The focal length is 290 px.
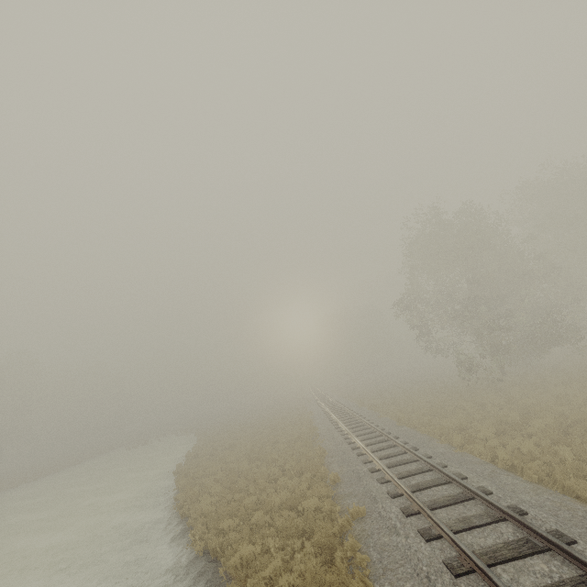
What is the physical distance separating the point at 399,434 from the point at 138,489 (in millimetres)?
18506

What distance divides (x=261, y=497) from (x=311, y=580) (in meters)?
6.29

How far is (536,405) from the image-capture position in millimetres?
16391

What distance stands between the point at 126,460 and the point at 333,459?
33319 millimetres

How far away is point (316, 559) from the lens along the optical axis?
7641mm

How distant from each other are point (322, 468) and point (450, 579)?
823 centimetres

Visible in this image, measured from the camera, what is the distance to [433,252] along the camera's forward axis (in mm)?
29906

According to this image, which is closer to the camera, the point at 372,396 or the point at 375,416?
the point at 375,416

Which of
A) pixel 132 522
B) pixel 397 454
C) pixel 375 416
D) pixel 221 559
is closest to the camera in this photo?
pixel 221 559

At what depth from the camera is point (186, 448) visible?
33344 mm

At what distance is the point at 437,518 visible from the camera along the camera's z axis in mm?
7078

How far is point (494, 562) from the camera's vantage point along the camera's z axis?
5.59 metres

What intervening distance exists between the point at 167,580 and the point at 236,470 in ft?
28.6

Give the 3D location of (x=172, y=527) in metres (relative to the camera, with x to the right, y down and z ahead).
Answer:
(-5.18, 10.06, 12.59)

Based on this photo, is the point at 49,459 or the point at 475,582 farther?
the point at 49,459

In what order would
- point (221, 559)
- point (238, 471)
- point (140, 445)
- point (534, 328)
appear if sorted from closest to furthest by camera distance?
point (221, 559), point (238, 471), point (534, 328), point (140, 445)

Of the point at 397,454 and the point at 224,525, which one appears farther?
the point at 397,454

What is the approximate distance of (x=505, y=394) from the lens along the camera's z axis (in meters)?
20.2
